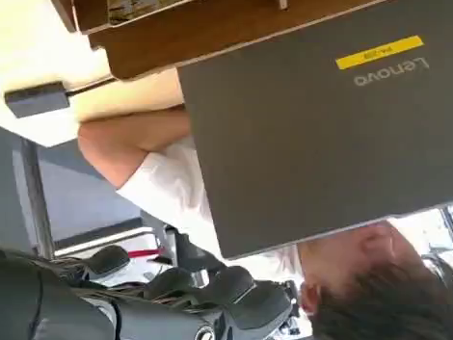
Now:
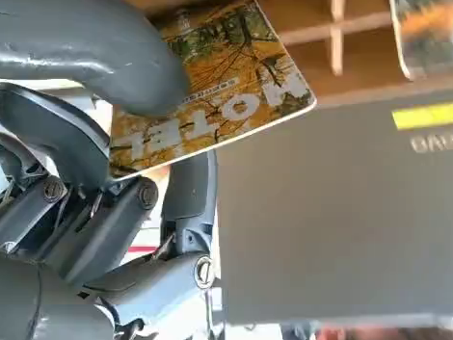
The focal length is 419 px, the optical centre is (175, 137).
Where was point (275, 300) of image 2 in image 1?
[263, 227]
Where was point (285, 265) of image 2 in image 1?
[267, 197]
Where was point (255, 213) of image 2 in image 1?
[234, 161]
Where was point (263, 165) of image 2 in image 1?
[234, 120]
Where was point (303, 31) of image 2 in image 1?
out of view
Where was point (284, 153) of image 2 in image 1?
[250, 108]
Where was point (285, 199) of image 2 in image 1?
[258, 145]
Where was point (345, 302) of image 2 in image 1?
[321, 216]
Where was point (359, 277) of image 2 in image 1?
[330, 194]
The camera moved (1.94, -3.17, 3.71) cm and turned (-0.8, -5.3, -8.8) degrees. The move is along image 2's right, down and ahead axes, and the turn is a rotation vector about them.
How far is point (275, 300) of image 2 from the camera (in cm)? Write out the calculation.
Match in image 1: (263, 227)
Lens distortion: small
Corrected for the turn = (263, 227) rotated by (0.8, 5.3, 8.8) degrees = (289, 239)
Disparity in y = 239 - 300 = -61 px
Pixels from centre = 239 - 137 = 102 px
Depth = (focal length * move down - pixels from centre * move ahead) / disparity = (419 * (-3.17) - 102 * 3.71) / (-61) = (-1328.23 - 378.42) / (-61) = -1706.65 / (-61) = 28.0 cm
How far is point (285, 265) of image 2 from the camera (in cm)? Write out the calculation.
Match in image 1: (267, 197)
Lens distortion: small
Corrected for the turn = (267, 197) rotated by (0.8, 5.3, 8.8) degrees = (298, 209)
Disparity in y = 209 - 265 = -56 px
Pixels from centre = 209 - 137 = 72 px
Depth = (focal length * move down - pixels from centre * move ahead) / disparity = (419 * (-3.17) - 72 * 3.71) / (-56) = (-1328.23 - 267.12) / (-56) = -1595.35 / (-56) = 28.5 cm
